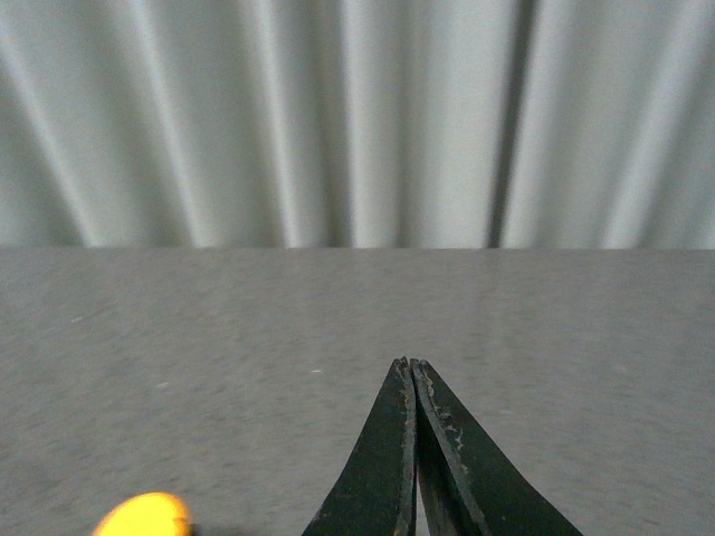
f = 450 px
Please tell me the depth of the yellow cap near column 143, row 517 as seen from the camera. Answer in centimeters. ~18.9 centimeters.
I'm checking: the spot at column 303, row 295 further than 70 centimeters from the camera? No.
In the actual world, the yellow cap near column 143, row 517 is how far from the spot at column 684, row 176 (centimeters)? ~55.7 centimeters.
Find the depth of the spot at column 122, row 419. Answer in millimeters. ~328 millimeters.
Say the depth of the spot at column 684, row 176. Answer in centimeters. ~46.5 centimeters.
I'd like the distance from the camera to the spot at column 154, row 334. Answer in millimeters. ~404 millimeters.
